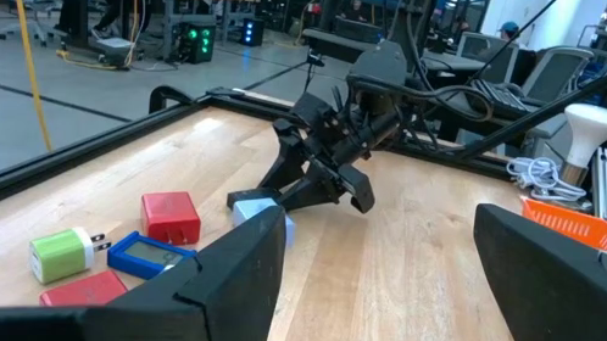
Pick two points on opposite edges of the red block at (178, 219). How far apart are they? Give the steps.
Actual span ≈ 5.1 cm
Opposite edges: (141, 219), (199, 219)
Span in the image = 199 − 141 = 58 px
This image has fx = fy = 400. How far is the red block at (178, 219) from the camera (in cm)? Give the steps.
Depth = focal length × actual span / span in the image = 400 × 5.1 / 58 = 35.2 cm
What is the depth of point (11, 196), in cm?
38.5
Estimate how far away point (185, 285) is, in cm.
6.3
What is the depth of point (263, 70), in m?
4.482
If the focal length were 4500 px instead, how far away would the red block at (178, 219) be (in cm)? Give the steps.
Depth = focal length × actual span / span in the image = 4500 × 5.1 / 58 = 395.7 cm
